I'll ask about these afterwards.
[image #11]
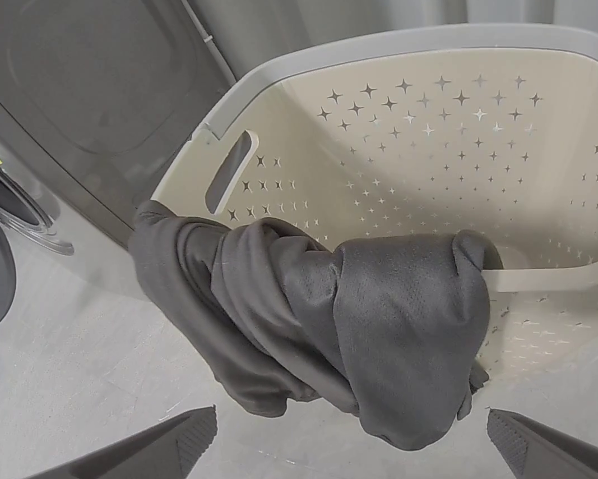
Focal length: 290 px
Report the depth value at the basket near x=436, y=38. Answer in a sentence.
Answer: The basket near x=436, y=38 has a depth from the camera of 0.235 meters.
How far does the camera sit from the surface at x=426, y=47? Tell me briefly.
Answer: The depth of the surface at x=426, y=47 is 0.246 meters.
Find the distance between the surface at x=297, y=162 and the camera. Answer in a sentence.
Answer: The surface at x=297, y=162 appears at a camera distance of 0.378 meters.
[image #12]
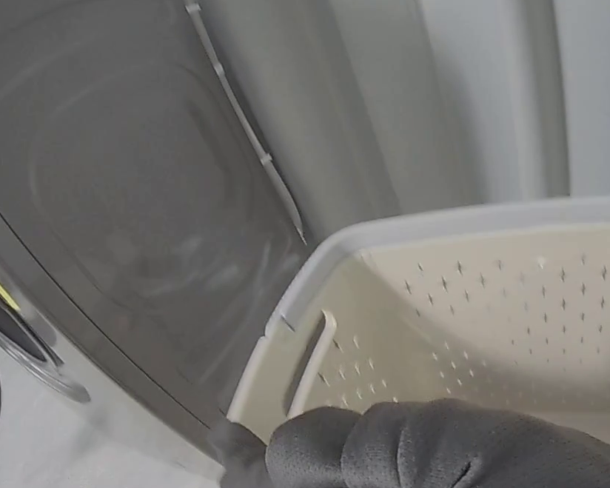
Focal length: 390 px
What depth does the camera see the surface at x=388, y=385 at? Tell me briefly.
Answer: The surface at x=388, y=385 sits 0.435 meters from the camera.
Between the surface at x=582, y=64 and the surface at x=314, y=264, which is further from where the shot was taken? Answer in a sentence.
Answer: Of the surface at x=314, y=264 and the surface at x=582, y=64, the more distant from the viewpoint is the surface at x=582, y=64.
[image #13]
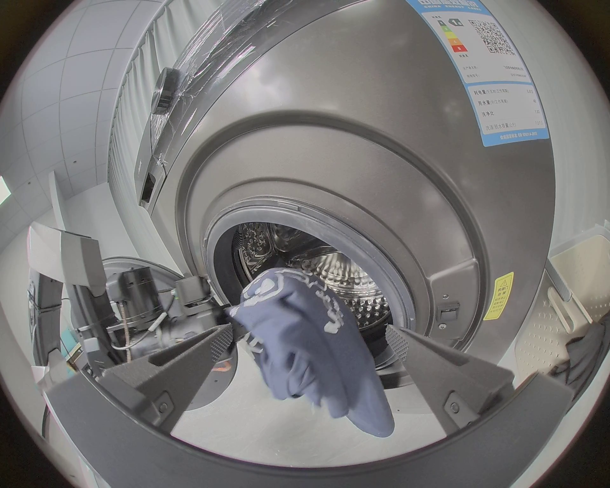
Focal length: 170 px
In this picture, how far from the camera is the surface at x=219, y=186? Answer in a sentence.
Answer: In this image, the depth of the surface at x=219, y=186 is roughly 0.164 meters.
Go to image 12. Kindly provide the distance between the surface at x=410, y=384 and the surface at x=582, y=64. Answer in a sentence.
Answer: The actual distance between the surface at x=410, y=384 and the surface at x=582, y=64 is close to 0.555 meters.
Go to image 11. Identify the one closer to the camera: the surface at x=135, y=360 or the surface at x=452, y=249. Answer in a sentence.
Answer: For the surface at x=135, y=360 versus the surface at x=452, y=249, closer to the camera is the surface at x=452, y=249.
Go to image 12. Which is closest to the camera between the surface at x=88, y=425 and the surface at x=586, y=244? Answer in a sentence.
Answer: Of the two, the surface at x=88, y=425 and the surface at x=586, y=244, the one nearest the camera is the surface at x=586, y=244.
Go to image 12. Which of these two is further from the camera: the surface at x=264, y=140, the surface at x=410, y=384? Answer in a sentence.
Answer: Of the surface at x=264, y=140 and the surface at x=410, y=384, the one sitting further away is the surface at x=264, y=140.
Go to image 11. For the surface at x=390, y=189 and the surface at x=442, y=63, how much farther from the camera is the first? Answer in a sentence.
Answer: The extra depth of the surface at x=390, y=189 over the surface at x=442, y=63 is 0.170 meters.
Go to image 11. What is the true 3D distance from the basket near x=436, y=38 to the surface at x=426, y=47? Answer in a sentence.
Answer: The distance of the basket near x=436, y=38 from the surface at x=426, y=47 is about 0.013 meters.
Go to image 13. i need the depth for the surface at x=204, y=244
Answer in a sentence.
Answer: The distance between the camera and the surface at x=204, y=244 comes out to 0.224 meters.
